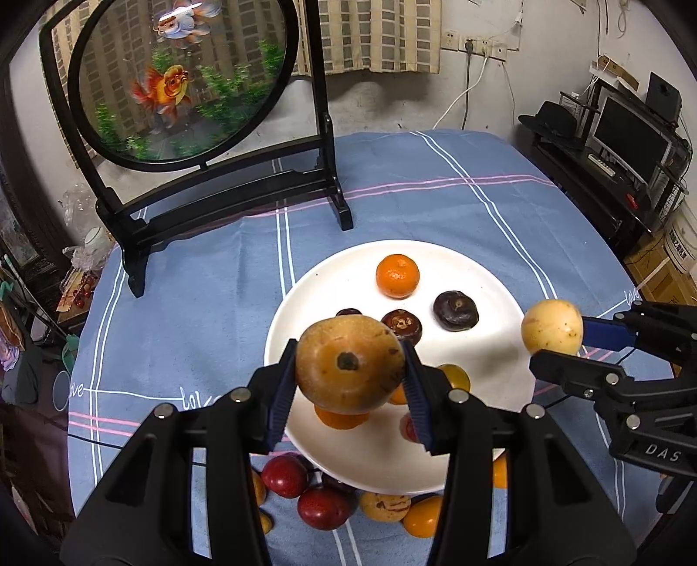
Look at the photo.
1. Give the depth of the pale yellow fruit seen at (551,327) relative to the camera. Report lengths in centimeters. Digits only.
10.3
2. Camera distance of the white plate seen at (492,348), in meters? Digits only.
0.236
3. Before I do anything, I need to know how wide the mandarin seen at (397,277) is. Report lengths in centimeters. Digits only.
4.5
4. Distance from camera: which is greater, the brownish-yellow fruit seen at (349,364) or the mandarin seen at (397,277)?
mandarin
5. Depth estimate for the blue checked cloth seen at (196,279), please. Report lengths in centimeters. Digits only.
31.8
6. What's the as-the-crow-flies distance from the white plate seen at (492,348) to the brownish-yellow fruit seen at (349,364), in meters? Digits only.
0.206
